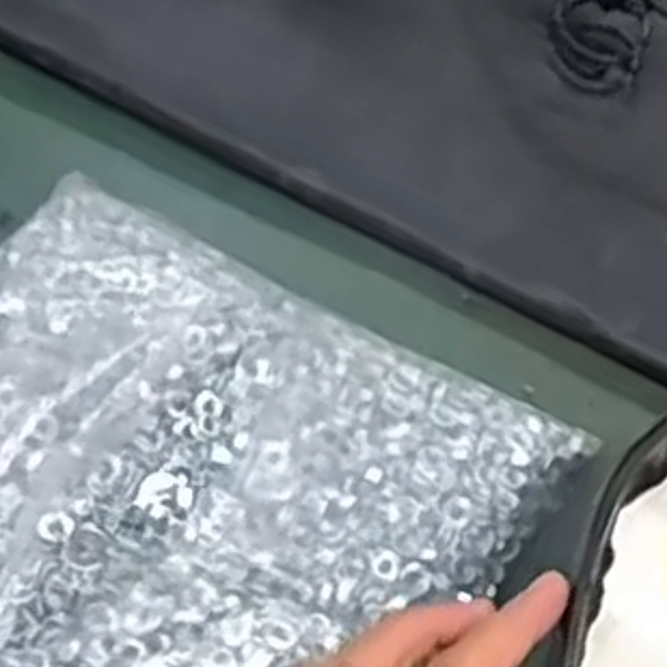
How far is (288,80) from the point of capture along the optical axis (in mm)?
622

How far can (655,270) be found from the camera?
1.902 ft

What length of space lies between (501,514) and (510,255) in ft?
0.416

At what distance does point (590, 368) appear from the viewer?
0.563m

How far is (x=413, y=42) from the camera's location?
25.17 inches

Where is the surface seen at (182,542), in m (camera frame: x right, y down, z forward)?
(-0.055, 0.076, 0.479)

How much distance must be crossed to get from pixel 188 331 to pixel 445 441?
0.109 meters

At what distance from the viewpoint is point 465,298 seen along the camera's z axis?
22.58 inches

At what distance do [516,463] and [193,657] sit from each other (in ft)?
0.486

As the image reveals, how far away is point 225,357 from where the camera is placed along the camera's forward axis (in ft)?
1.711

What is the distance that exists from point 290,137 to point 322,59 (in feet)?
0.167

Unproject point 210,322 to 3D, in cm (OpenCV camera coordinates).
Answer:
(-4.8, -0.4, 53.0)

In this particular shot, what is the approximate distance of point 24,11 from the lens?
63.4 cm

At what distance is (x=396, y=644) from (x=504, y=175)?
0.260 meters

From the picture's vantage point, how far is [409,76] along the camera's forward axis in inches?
24.74

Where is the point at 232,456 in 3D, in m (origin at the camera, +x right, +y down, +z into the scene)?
(-0.039, 0.047, 0.508)

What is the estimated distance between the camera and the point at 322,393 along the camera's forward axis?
51.6 cm
